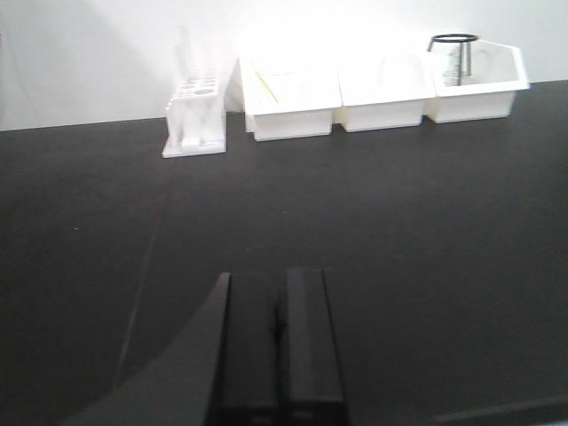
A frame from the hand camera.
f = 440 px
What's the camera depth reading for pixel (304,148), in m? About 0.703 m.
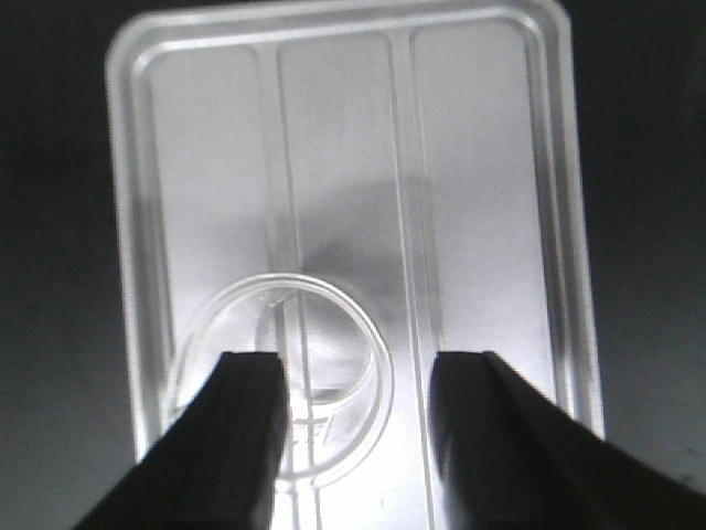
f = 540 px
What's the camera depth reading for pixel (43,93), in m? About 0.198 m.
